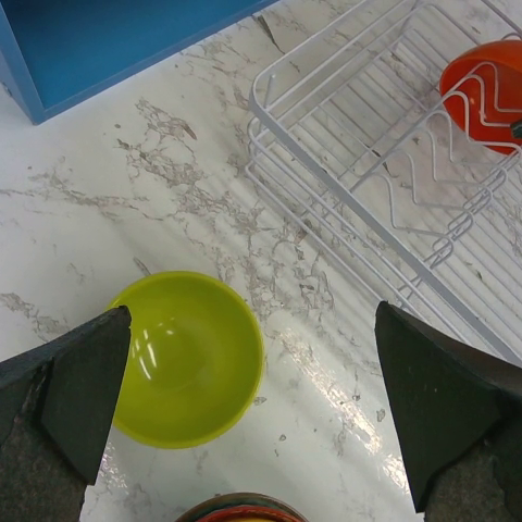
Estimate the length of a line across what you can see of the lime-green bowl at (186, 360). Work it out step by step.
Physical size ≈ 11.0 cm
Edges: (182, 271), (192, 446)
Apparent size = √((192 - 182)² + (446 - 271)²) = 175 px
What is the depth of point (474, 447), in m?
0.081
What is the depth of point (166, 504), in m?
0.299
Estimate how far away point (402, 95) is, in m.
0.450
